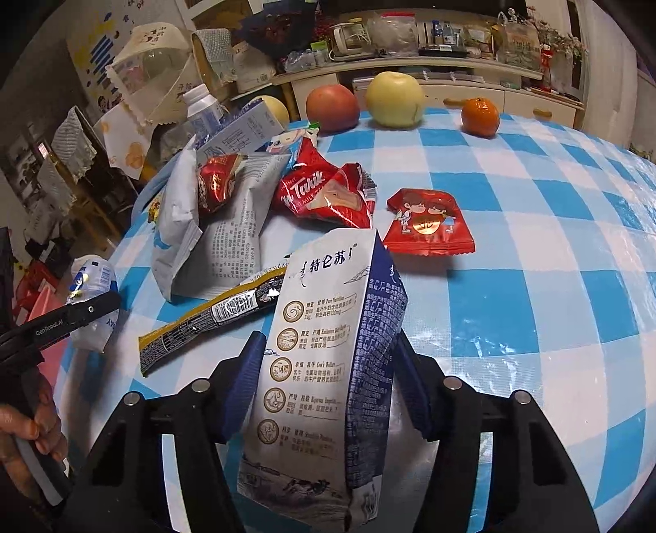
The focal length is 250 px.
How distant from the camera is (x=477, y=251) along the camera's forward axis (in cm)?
14.8

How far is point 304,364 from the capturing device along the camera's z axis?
0.313 ft

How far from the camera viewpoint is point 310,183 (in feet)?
0.642

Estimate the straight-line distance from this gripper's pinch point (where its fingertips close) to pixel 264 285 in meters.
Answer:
0.055

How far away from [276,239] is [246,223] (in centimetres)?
3.4

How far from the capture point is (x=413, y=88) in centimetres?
23.5

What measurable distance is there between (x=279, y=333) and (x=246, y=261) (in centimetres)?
7.7

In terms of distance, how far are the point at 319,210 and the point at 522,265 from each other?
0.148 m

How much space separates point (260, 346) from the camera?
0.108 metres

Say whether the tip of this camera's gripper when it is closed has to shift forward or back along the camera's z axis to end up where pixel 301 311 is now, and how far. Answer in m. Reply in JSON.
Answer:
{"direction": "back", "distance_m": 0.021}

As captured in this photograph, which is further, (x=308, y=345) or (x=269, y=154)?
(x=269, y=154)

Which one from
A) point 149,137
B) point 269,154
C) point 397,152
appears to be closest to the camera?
point 269,154

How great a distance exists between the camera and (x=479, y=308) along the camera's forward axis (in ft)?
0.412

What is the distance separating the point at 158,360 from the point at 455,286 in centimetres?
21.6

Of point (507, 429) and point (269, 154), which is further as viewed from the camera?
point (269, 154)

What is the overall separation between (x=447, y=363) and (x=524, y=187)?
184 mm

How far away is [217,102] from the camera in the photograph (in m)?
0.298

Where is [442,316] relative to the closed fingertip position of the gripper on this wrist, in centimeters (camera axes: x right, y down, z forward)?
(6.2, -1.1, 0.1)

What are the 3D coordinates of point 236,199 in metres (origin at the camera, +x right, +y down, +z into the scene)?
(-0.070, -0.054, 0.176)

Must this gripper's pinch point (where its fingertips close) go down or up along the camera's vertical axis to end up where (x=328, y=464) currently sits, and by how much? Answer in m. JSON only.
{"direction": "down", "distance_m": 0.031}

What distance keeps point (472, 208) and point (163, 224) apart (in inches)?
9.29

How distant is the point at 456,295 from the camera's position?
0.135 metres

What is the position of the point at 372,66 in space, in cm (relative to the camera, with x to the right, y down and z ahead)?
(20.2, -98.4, 90.6)

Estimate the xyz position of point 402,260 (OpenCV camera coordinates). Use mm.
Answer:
(46, -7, 159)

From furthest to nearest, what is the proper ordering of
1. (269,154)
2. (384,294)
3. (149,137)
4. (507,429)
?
(149,137)
(269,154)
(384,294)
(507,429)

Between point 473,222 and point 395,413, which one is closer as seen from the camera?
point 395,413

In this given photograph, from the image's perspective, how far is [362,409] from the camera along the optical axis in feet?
0.263
